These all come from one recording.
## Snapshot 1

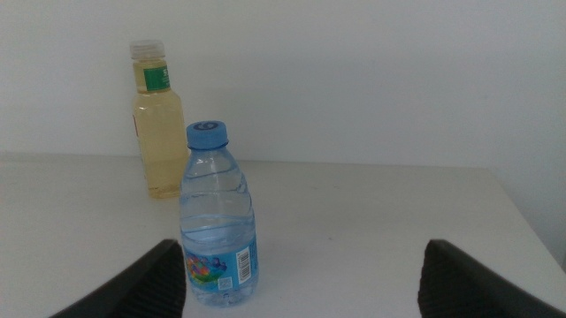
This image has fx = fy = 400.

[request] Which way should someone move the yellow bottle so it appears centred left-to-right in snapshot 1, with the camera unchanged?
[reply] right
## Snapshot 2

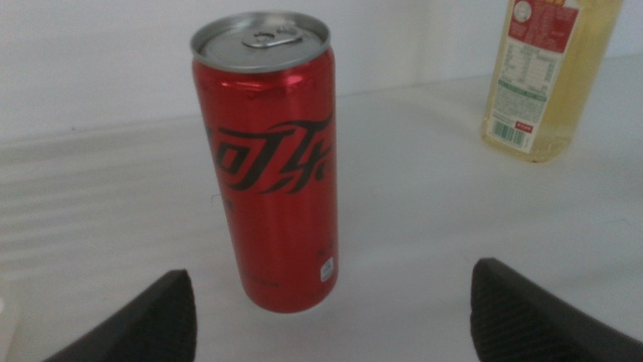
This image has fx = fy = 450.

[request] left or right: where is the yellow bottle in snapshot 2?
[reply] right
